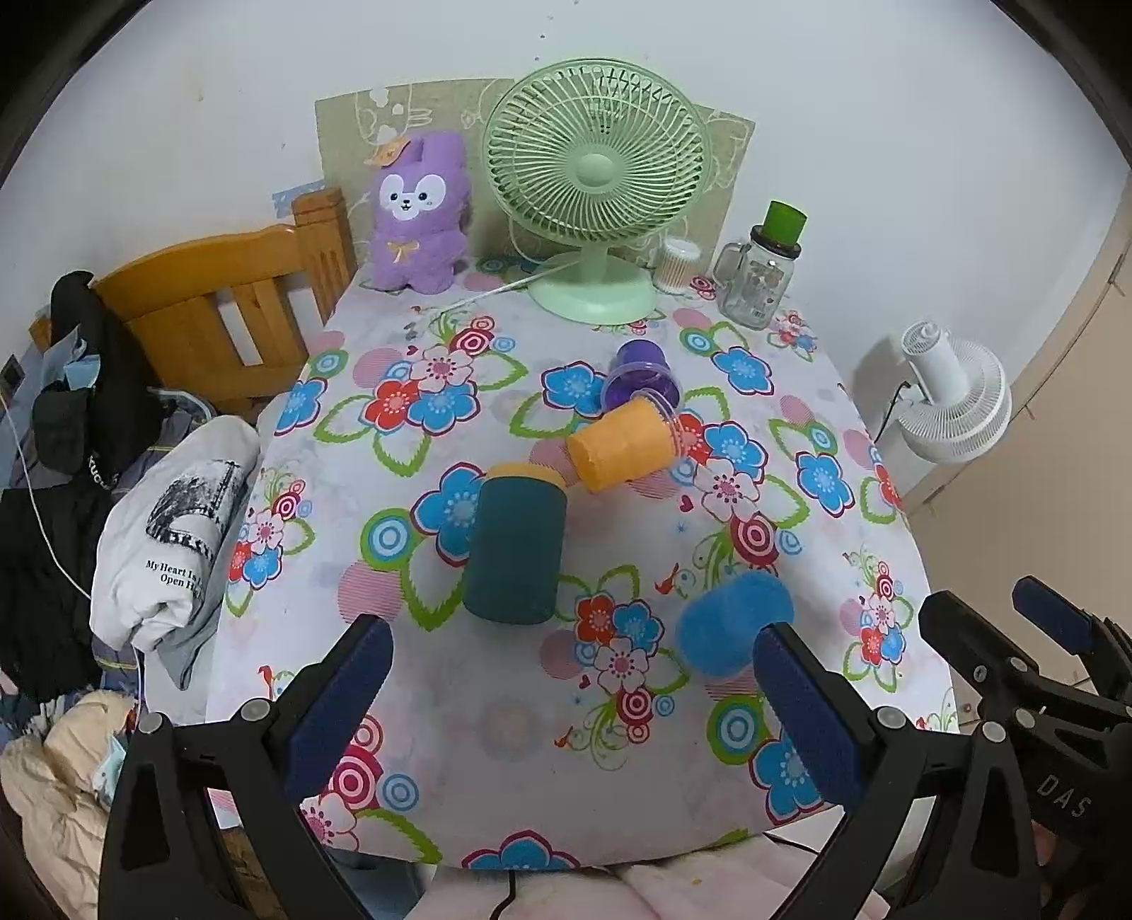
Input: If the robot collected items in top-down order as shown in the photo, which of the orange cup @ (623, 443) or the light blue cup @ (733, 623) would be collected later?
Output: the light blue cup
Input: Someone behind the camera is looking at the light blue cup @ (733, 623). Which way should they turn their head to see the dark teal cup @ (515, 549), right or left?
Output: left
Input: Suppose the purple cup @ (641, 379) and the purple plush toy switched positions. On which side of the purple cup @ (641, 379) would the purple plush toy then be, left or right?
Output: right
Input: Would the green lid need a longer hook than the dark teal cup @ (515, 549) to pull it in to the camera?
Output: yes
Input: Pulled directly away from the camera, would the cotton swab jar lead the way ahead of the green desk fan?
Output: yes
Input: If I poke the left side of the light blue cup @ (733, 623), as seen in the image, does it move closer to the purple plush toy?
Output: no
